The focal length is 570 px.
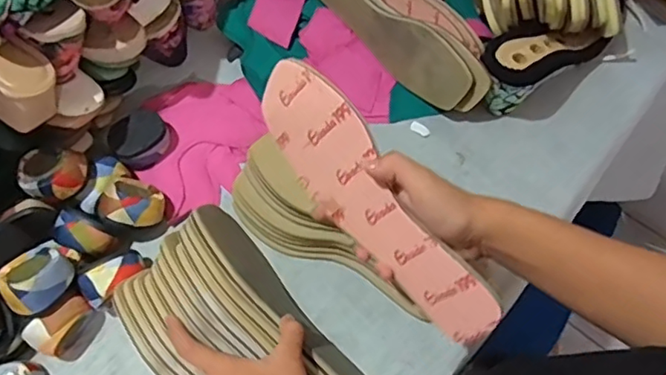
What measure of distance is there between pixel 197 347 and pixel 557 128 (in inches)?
17.44

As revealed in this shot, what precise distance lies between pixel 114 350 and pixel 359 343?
24.3 centimetres

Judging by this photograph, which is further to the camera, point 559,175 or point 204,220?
point 559,175

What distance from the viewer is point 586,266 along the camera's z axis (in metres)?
0.378

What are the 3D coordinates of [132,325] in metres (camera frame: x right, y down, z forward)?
(-0.170, 0.117, 0.488)

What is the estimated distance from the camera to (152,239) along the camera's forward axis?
23.82 inches

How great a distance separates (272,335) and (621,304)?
0.274 meters

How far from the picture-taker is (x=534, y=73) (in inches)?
22.70

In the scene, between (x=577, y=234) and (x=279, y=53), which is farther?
(x=279, y=53)

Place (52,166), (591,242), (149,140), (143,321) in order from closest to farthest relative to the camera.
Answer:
(591,242)
(143,321)
(52,166)
(149,140)

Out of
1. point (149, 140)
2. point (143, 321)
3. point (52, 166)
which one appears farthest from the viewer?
point (149, 140)

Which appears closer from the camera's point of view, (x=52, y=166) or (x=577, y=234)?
(x=577, y=234)

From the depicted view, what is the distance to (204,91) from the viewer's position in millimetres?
672

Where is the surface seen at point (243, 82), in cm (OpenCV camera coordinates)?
(-10.4, -12.1, 66.8)

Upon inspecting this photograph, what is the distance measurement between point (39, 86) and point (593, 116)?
56.6 cm

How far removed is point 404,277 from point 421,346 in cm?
15.4

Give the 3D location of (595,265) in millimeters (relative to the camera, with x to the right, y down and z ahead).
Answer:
(172, 51, 376)

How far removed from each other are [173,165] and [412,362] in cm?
32.5

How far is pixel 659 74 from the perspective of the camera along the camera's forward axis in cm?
65.7

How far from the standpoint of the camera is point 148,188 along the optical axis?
23.55 inches

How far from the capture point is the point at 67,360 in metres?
0.568

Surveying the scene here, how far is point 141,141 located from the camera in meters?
0.615

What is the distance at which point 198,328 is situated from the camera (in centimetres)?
48.9
